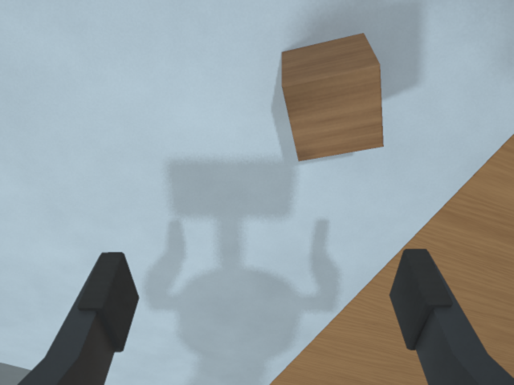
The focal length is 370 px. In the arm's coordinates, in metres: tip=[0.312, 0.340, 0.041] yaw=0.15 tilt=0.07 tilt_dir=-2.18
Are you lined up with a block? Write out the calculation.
Block: at (333, 97)
Where the gripper would land: (270, 113)
Offset right in the image: about 0.023 m
Offset up in the image: about 0.025 m
Image right, in the arm's axes = (cos(yaw), sin(yaw)) = (cos(0.15), sin(0.15)) = (0.989, 0.149)
Image up, in the arm's axes = (-sin(yaw), cos(yaw)) = (-0.149, 0.989)
Move = offset right * image right + offset up * image up = 0.023 * (0.989, 0.149) + 0.025 * (-0.149, 0.989) = (0.019, 0.028) m
Target = tip + move = (0.312, 0.340) + (0.019, 0.028) = (0.331, 0.368) m
Distance to move = sqrt(0.019^2 + 0.028^2) = 0.034 m
Lined up (within 0.02 m)? 0.034 >= 0.02, so no
